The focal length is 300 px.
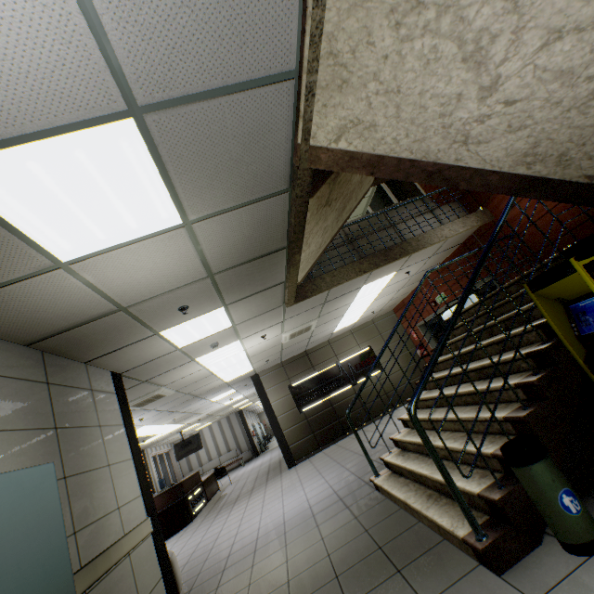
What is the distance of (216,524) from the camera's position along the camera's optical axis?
7.31m

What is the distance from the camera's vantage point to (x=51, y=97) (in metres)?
1.41

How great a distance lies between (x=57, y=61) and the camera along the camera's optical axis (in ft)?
4.31

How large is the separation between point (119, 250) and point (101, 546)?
296 cm

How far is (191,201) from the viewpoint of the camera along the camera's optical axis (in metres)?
2.36

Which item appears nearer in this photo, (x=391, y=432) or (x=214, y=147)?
(x=214, y=147)

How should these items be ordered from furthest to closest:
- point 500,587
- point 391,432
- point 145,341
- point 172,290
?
point 391,432 > point 145,341 > point 172,290 > point 500,587

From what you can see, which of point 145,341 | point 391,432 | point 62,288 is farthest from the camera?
point 391,432

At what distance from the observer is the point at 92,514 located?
9.91ft

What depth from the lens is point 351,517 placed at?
399 cm

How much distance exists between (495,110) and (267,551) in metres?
5.63

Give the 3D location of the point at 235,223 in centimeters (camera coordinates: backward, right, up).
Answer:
(-284, -59, 70)

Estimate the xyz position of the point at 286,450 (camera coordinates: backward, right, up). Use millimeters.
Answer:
(-9938, -357, -5140)

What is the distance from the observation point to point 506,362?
10.2 feet

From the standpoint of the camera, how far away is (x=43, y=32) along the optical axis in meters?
1.22

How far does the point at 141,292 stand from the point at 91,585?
2.63 metres

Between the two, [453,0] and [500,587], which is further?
[500,587]

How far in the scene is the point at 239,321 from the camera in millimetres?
5270

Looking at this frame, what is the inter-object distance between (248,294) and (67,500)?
2913 millimetres

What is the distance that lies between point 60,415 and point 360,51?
13.7ft

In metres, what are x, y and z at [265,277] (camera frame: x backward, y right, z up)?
(-4.16, -0.44, 0.28)

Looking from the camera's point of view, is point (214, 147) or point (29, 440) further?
point (29, 440)

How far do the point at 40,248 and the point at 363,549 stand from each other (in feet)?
13.3
